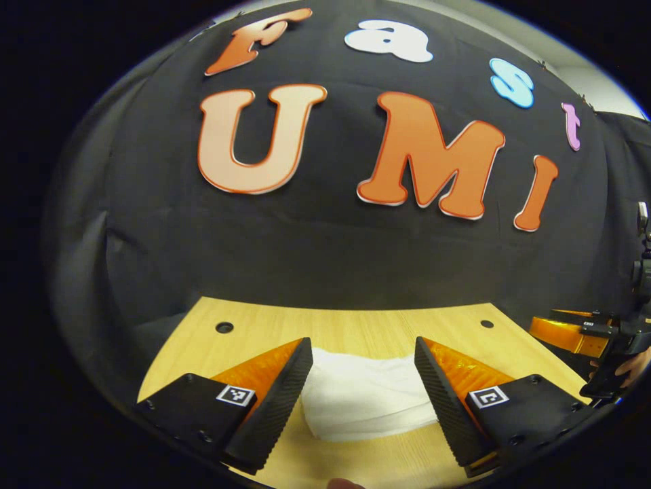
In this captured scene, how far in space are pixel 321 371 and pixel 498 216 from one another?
53.8cm

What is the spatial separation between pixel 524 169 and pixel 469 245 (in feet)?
0.92

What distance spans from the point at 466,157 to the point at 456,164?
3.1 cm

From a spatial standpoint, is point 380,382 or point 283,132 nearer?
point 380,382

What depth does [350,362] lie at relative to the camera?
12.54 inches

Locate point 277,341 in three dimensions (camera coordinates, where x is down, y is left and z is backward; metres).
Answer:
(0.204, 0.098, -0.365)

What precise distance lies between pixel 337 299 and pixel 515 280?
570 millimetres

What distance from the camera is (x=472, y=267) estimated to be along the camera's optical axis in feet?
1.52

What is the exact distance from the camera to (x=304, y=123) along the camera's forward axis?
33.4 cm

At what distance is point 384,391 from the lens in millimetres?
248

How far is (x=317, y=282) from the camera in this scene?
47.6 centimetres

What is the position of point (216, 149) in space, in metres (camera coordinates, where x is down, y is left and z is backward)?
(-0.210, 0.225, -0.354)

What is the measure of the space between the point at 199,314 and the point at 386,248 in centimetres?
45.6

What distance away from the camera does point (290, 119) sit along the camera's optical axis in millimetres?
330

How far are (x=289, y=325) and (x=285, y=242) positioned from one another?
197mm

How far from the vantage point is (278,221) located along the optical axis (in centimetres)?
42.4

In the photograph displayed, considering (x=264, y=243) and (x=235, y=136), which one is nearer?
(x=235, y=136)

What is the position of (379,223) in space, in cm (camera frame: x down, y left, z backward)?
(-4.9, -10.7, -42.1)

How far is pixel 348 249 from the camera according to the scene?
44.6 centimetres

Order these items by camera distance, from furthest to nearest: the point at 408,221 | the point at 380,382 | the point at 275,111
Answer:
the point at 408,221 > the point at 275,111 > the point at 380,382

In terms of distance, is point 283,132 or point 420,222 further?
point 420,222

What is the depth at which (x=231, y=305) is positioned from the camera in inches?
18.68

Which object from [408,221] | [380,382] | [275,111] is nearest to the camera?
[380,382]
